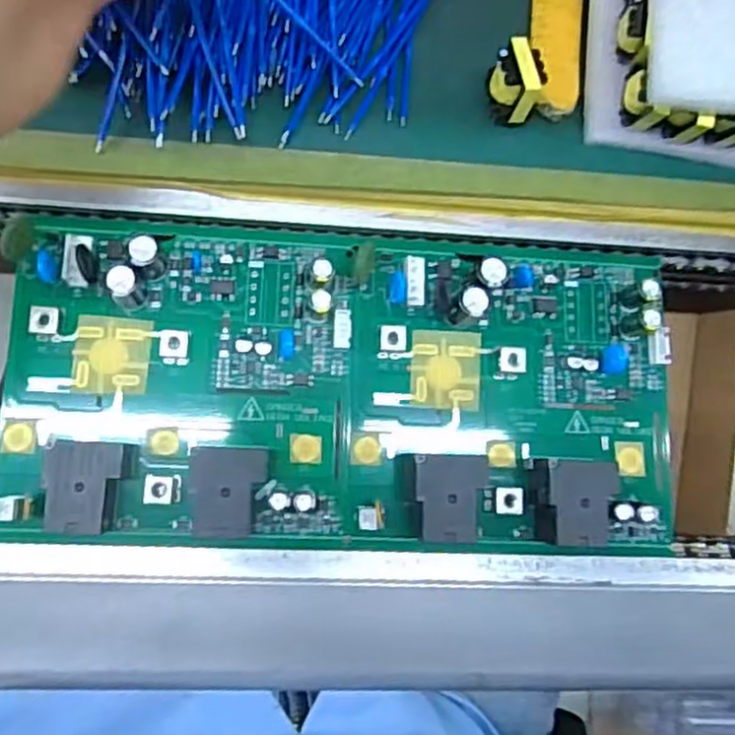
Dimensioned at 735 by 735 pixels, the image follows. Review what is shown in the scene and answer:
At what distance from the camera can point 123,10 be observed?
25.0cm

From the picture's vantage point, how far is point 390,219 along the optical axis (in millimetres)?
282

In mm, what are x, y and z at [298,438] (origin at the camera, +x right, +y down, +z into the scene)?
(-27, 27, 271)

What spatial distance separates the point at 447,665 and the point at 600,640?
0.06 metres

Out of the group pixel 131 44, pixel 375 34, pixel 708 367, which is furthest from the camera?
pixel 708 367

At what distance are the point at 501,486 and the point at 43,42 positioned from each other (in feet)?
0.71

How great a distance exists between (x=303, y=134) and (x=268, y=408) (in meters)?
0.11

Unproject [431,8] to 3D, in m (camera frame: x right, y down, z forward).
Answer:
(0.027, -0.154, 0.296)

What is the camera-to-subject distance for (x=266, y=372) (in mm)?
272

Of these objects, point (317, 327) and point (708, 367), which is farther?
point (708, 367)

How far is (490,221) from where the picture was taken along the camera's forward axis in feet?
0.94

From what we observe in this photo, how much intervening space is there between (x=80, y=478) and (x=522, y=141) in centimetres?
21.5

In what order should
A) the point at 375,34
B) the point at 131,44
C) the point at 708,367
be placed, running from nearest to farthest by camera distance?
the point at 131,44
the point at 375,34
the point at 708,367

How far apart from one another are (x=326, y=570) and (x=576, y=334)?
0.14 metres

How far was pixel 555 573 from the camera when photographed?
27.4cm

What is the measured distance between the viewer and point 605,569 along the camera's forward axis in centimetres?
27.7

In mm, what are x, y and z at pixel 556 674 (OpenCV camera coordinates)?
(68, 111, 262)

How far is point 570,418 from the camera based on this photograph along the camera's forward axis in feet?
0.95

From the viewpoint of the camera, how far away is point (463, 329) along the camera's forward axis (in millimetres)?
286

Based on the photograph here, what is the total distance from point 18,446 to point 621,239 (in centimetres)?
25.3

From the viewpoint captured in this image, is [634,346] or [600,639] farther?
[634,346]

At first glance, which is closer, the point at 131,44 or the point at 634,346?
the point at 131,44

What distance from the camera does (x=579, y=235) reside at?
0.29 metres
